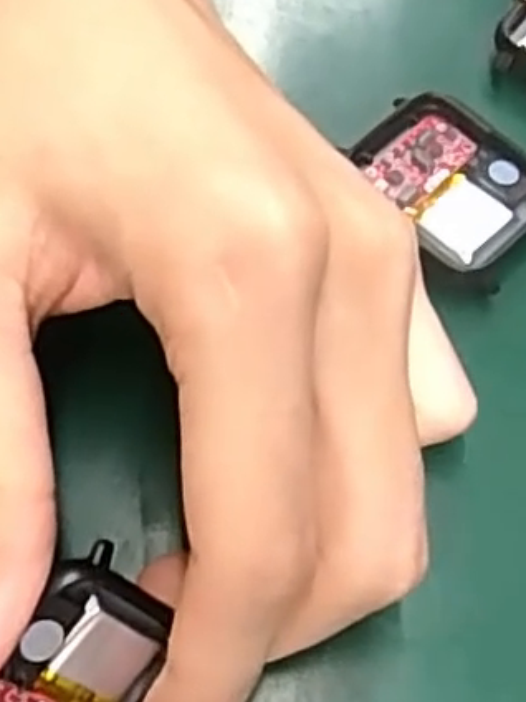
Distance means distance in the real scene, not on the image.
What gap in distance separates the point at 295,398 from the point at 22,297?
0.164 feet

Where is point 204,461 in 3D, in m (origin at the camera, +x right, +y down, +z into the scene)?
(-0.009, 0.016, 0.148)

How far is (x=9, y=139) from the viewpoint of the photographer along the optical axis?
0.545 ft

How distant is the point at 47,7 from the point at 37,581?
10.3cm

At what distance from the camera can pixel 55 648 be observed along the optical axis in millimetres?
167

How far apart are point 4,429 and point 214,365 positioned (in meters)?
0.040

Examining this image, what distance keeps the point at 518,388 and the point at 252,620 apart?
0.296 feet

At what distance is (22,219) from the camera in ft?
0.534

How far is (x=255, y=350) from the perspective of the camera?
0.474 ft

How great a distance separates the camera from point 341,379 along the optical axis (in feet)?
0.524

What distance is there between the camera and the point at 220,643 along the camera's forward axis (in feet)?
0.510

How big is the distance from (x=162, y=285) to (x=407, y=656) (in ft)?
0.300

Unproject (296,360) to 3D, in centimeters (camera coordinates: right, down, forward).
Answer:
(0.5, 0.1, 14.7)

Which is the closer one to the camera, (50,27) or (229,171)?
(229,171)

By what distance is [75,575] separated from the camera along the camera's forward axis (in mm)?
163

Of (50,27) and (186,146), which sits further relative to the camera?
(50,27)

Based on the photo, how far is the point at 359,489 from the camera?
161 millimetres

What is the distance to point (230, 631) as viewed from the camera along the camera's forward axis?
0.154 meters

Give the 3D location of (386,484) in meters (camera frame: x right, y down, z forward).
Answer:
(0.020, 0.021, 0.163)

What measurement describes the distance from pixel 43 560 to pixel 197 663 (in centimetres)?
2.9
